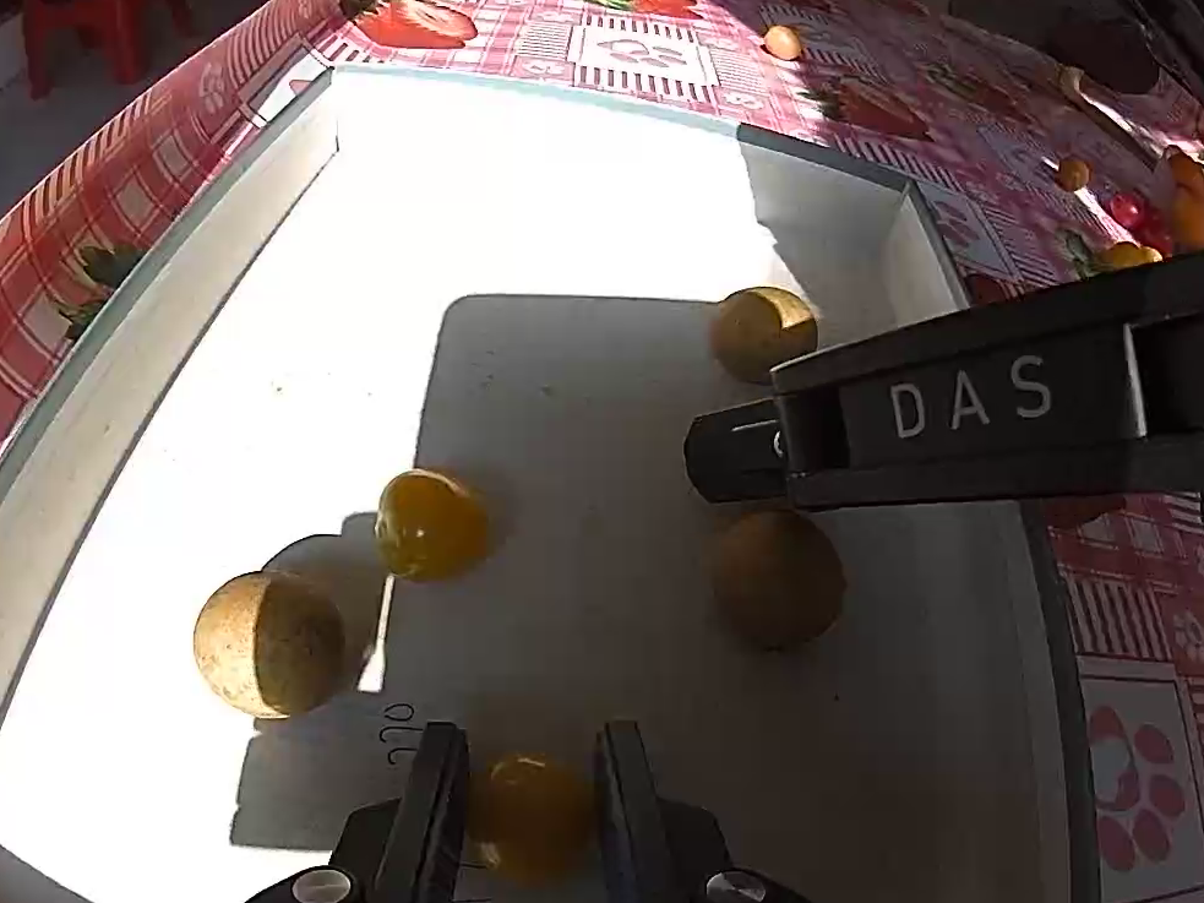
<question>Let's figure out how wide the yellow fruit located at [434, 528] is. Measure in inches. Leave out the unit.</question>
<answer>0.8</answer>
<question>depth of the white tray
Measure in inches. Leave out the unit.</question>
<answer>8.1</answer>
<question>I'd like the distance from the camera to the yellow fruit located at [434, 528]. Measure in inches. Leave out the unit.</question>
<answer>5.4</answer>
